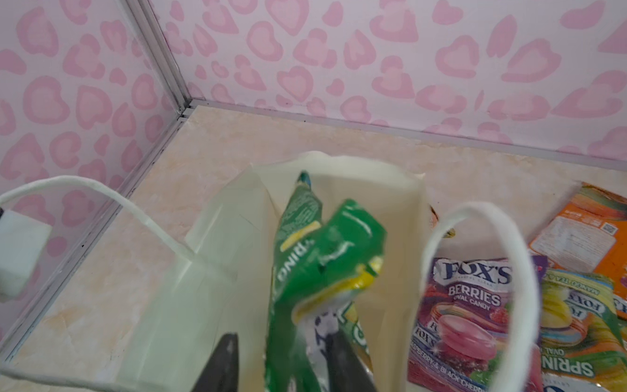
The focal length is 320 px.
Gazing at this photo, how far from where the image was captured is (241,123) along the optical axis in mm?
626

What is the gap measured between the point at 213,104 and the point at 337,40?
32.6cm

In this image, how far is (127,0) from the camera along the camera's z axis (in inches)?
20.50

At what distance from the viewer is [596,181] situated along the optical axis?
1.601 feet

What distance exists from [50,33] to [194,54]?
0.806ft

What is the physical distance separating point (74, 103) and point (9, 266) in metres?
0.497

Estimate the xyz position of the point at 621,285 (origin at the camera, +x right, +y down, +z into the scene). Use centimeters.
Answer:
(32.9, 8.7, 38.8)

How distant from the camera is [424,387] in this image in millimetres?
363

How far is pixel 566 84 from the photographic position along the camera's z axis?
1.513ft

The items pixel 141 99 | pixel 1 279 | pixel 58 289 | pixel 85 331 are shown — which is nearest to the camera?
pixel 1 279

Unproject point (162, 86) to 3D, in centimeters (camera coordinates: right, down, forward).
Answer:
(-34.4, -23.1, 66.5)

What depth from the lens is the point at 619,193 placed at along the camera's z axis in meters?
0.477

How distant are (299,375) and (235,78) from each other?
2.003ft

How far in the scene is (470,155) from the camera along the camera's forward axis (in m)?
0.531

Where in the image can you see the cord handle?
(520, 279)

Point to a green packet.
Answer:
[325,259]

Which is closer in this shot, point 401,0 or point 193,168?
point 401,0

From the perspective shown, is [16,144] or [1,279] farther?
[16,144]

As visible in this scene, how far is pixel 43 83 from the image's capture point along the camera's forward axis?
43.6 centimetres
